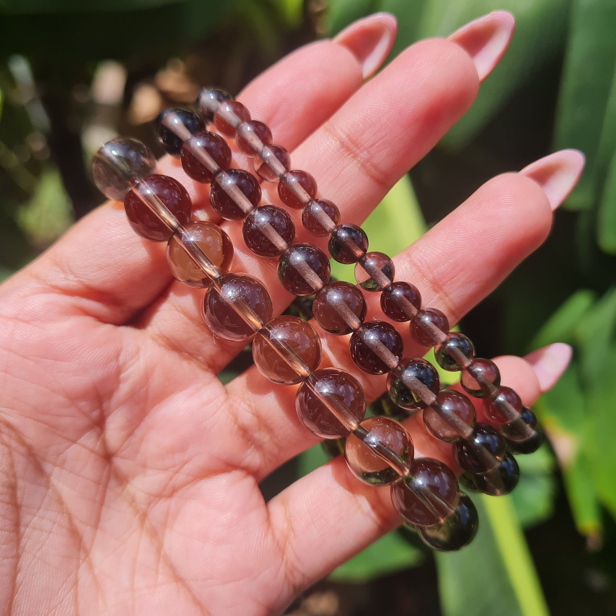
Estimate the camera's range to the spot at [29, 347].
11.4 cm.
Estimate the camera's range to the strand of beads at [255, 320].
11.6 cm.
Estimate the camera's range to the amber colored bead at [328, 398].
11.4 cm.
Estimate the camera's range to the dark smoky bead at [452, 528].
11.3 cm.
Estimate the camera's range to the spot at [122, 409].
11.9 cm.
